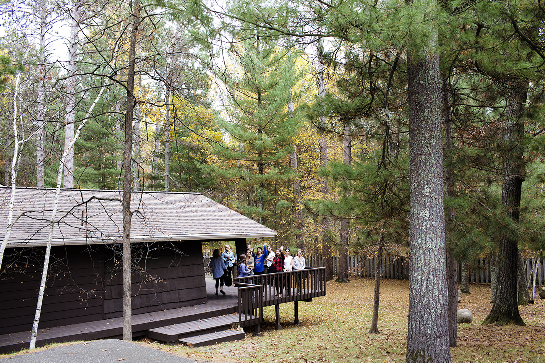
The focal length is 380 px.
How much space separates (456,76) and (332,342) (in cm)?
687

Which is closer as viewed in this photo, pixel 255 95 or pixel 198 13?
pixel 198 13

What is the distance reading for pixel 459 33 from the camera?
264 inches

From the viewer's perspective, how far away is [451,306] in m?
7.78

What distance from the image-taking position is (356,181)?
8174 millimetres

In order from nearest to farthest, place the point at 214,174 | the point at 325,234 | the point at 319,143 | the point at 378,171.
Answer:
1. the point at 378,171
2. the point at 325,234
3. the point at 214,174
4. the point at 319,143

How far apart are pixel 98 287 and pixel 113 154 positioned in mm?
15862

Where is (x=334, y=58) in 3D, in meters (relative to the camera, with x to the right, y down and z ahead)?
(1.35, -2.66, 8.15)

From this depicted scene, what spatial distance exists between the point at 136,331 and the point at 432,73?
326 inches

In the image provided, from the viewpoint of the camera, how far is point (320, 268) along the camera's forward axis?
41.9 ft

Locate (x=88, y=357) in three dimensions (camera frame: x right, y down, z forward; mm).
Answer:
(-2725, 2606, 5556)

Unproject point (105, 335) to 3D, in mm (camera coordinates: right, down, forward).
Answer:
(-3688, 3401, 8293)

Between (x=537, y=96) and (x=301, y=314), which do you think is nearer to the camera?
(x=537, y=96)

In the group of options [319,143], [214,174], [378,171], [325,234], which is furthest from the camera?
[319,143]

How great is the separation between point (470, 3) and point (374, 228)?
5120 millimetres

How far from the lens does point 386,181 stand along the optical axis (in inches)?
307

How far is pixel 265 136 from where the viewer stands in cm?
1914

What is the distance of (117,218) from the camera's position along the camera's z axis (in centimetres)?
1052

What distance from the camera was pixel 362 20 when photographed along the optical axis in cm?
552

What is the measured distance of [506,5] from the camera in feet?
20.2

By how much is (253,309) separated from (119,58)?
9.15m

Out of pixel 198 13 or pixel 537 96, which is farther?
pixel 537 96

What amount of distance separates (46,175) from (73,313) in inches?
629
